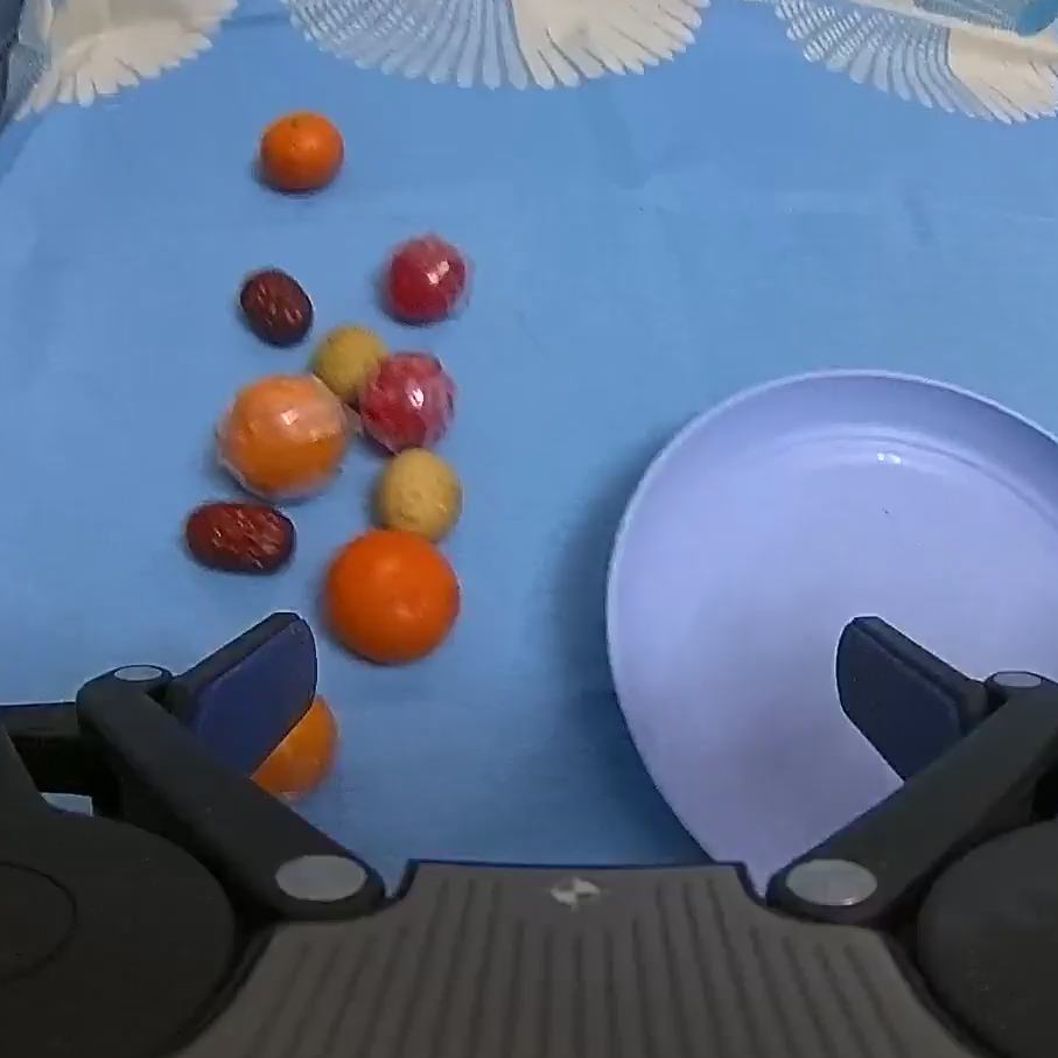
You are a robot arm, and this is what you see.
**Splitting the picture with one vertical line so the red fruit located at [408, 401] and the wrinkled dark red date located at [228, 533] land on different sides, which side gets the red fruit located at [408, 401]: left or right?
A: right
B: left**
A

**A lid slides in horizontally and hides the wrinkled dark red date only after hiding the large orange located at [389, 591]. From which side of the image does it enter: right or left?
A: left
B: right**
B

**If the picture loses rows of pixels from its bottom, does the large orange located at [389, 591] outlast the red fruit located at [408, 401]?
A: yes
B: no**
B

**Suppose the image is a map with north at the top. Is the large orange located at [389, 591] north of the red fruit located at [408, 401]?
A: yes
B: no**
B

**Measuring sideways from the plate located at [817, 502], which edge of the frame, left or right, could a ruler reach only in the longest distance?
A: left
B: right**
A

